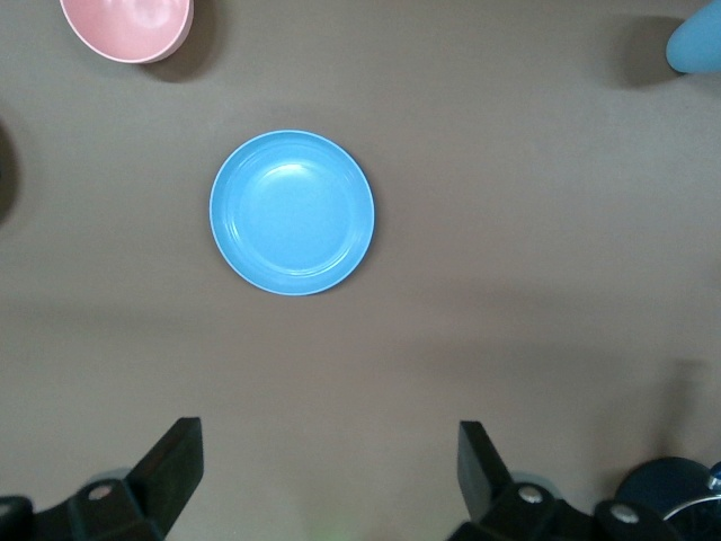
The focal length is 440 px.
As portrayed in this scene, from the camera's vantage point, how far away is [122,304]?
0.57 metres

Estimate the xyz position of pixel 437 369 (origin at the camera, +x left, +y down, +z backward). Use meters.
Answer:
(-0.100, 0.131, -0.589)

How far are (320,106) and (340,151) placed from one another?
0.06 m

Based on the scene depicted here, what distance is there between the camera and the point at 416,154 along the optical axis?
20.86 inches

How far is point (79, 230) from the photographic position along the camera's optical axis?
55.3 centimetres

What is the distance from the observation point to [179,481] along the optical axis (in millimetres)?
131

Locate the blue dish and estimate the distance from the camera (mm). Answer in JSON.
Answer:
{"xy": [291, 212], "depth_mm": 543}

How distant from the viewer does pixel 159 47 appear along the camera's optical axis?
487 millimetres

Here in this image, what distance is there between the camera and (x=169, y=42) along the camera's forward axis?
19.14 inches

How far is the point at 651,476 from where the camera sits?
595mm

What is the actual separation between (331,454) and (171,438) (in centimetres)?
53.1

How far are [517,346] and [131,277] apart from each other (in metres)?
0.52

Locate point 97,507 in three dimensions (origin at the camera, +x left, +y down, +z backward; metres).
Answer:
(0.061, 0.054, -0.100)

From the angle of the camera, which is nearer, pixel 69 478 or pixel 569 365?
pixel 569 365

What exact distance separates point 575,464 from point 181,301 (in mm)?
593

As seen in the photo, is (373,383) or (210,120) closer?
(210,120)

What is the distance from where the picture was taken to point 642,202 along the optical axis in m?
0.54

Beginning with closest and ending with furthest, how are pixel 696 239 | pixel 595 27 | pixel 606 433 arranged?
pixel 595 27 < pixel 696 239 < pixel 606 433
